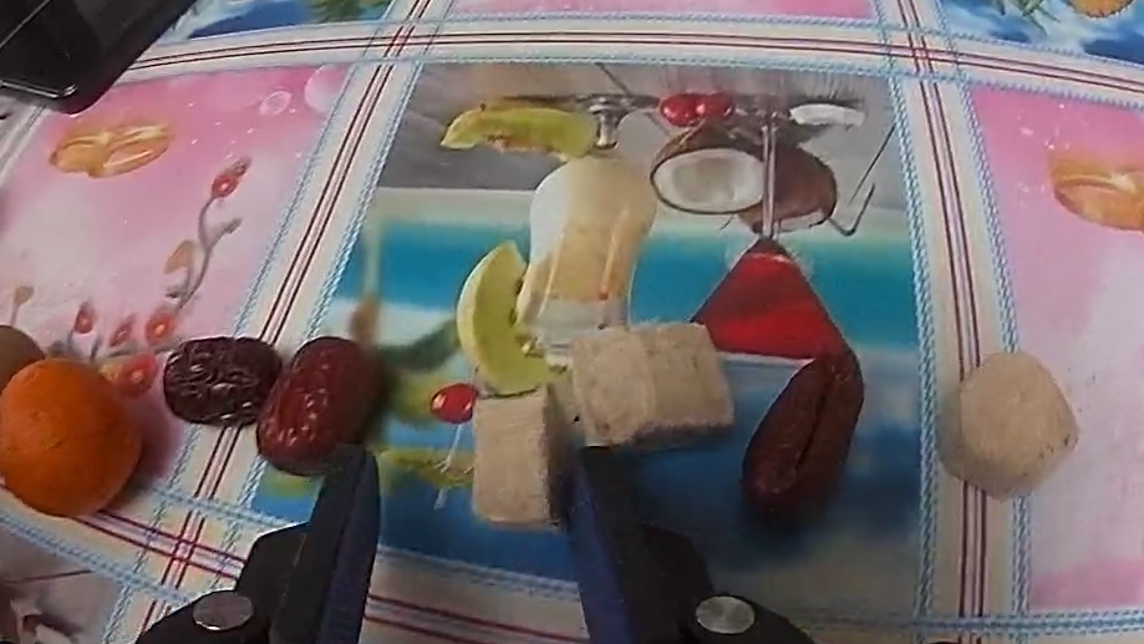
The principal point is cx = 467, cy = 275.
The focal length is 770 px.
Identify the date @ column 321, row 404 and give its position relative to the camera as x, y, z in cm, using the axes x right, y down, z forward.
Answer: (-2.5, 2.3, 13.2)
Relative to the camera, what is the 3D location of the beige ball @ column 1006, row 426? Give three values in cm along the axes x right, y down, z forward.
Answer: (8.7, 2.5, 9.9)
